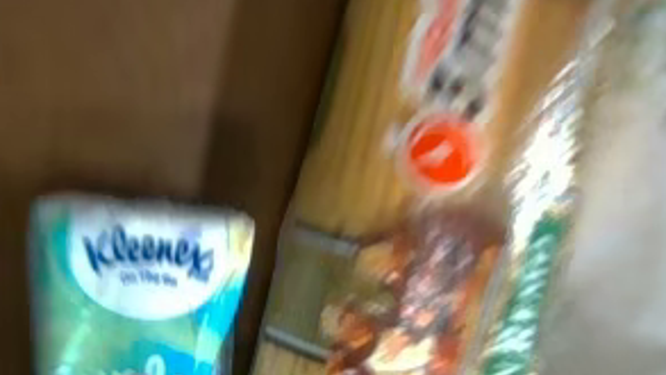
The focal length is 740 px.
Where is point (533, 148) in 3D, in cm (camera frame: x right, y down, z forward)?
(4.9, -0.9, 18.9)

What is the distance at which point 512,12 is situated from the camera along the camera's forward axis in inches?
7.21

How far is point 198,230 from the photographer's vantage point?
16.9 centimetres

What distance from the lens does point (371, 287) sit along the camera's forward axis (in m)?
0.182

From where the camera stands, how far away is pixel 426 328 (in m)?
0.186

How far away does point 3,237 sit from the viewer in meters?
0.176

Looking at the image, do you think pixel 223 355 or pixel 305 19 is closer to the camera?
pixel 223 355

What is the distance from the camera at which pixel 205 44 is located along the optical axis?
0.193 metres

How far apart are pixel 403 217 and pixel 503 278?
3.2 cm

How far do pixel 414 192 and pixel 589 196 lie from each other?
0.050 m

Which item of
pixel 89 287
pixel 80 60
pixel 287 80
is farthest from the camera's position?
pixel 287 80

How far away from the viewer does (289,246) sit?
0.622 ft

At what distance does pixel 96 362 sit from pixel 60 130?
5.9 centimetres

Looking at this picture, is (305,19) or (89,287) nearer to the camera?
(89,287)

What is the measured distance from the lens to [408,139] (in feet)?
0.592

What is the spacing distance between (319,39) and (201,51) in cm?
3.4

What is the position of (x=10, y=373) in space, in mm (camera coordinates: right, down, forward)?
(-83, 48, 180)

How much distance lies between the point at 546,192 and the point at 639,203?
27 mm

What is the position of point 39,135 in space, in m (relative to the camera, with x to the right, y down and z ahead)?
(-0.073, -0.013, 0.178)

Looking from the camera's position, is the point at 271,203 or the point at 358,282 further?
the point at 271,203

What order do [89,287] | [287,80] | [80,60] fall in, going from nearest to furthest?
[89,287] < [80,60] < [287,80]

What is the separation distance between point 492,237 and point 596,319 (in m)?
0.044

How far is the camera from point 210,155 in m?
0.196
